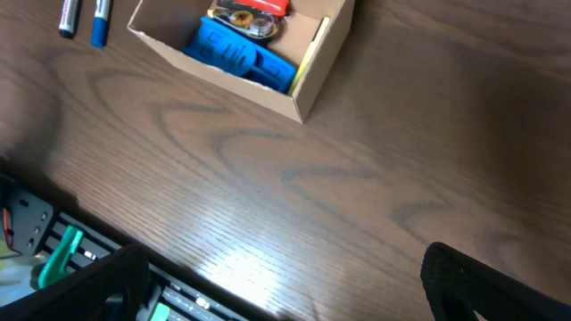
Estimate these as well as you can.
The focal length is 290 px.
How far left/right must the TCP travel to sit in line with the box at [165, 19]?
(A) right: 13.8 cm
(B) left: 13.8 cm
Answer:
B
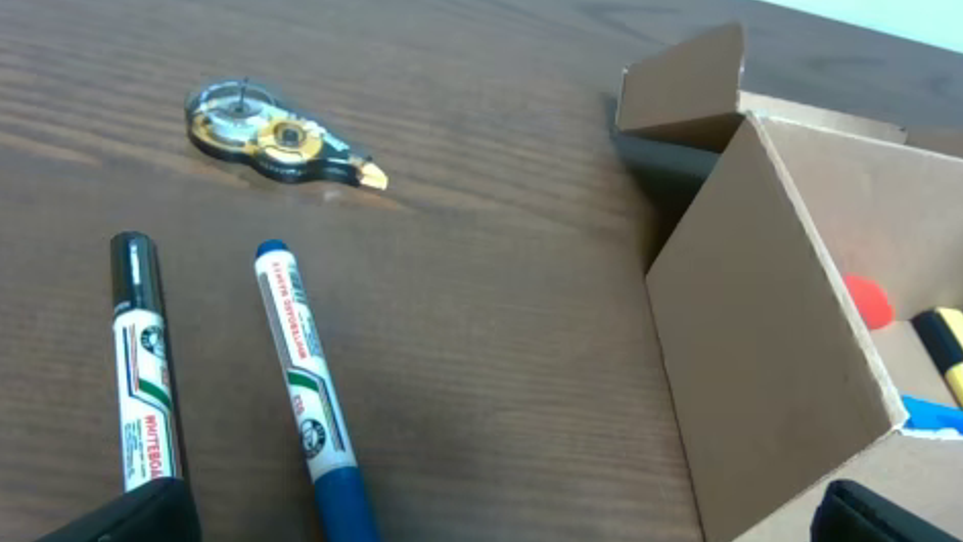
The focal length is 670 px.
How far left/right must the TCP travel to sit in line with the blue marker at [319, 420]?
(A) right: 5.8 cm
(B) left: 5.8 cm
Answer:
B
